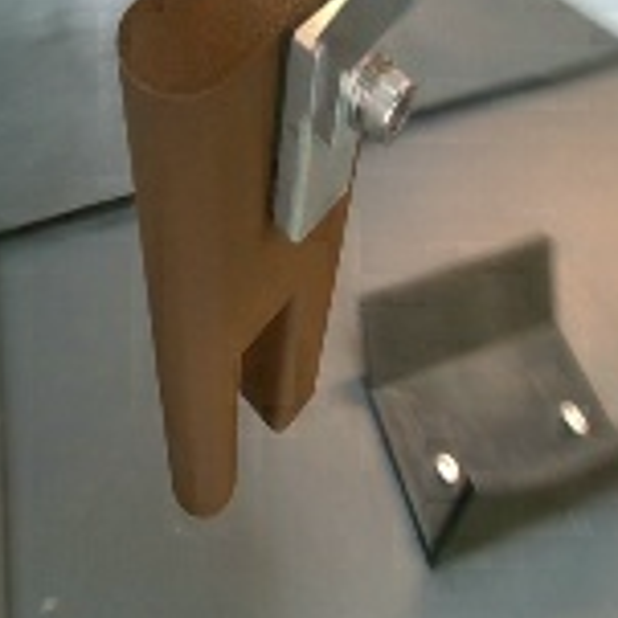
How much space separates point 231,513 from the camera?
0.338 meters

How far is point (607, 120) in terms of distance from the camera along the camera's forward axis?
496 millimetres

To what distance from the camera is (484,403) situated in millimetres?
374

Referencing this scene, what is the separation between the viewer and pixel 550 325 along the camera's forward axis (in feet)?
1.314

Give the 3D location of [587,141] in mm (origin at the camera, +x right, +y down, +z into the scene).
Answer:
(196, -90, 485)

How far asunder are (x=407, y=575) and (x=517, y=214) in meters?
0.206

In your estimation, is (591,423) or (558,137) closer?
(591,423)

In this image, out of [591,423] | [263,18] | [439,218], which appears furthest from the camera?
[439,218]

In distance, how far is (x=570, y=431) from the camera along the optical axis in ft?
1.216

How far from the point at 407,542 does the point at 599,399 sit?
0.134 meters

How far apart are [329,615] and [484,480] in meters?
0.095

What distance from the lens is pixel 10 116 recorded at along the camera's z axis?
38.6 cm

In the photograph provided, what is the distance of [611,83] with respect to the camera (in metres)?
0.514

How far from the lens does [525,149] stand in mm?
475

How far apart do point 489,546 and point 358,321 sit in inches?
4.67

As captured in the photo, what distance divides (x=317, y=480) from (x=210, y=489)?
0.129 metres

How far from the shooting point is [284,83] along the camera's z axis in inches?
5.27

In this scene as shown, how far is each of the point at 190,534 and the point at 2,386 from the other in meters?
0.131

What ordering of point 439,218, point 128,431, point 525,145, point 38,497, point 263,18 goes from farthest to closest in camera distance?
1. point 525,145
2. point 439,218
3. point 128,431
4. point 38,497
5. point 263,18

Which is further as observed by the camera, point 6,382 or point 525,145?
point 525,145

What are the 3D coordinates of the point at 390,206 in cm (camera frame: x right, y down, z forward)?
(5.4, -5.2, 44.2)

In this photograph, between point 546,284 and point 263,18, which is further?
point 546,284

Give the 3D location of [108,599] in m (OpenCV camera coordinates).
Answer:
(-0.100, 0.109, 0.311)
